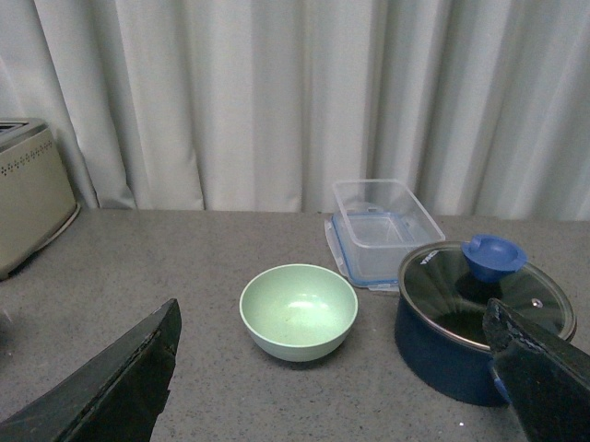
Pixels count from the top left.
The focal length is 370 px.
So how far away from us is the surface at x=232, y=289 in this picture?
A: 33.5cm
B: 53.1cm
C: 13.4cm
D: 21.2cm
B: 53.1cm
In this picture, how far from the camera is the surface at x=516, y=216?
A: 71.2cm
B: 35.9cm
A: 71.2cm
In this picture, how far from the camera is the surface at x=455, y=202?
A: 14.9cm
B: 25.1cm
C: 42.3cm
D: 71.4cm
D: 71.4cm
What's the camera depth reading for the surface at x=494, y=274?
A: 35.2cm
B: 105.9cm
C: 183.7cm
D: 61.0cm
A: 35.2cm
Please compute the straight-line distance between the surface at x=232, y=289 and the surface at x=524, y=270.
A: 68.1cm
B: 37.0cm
B: 37.0cm
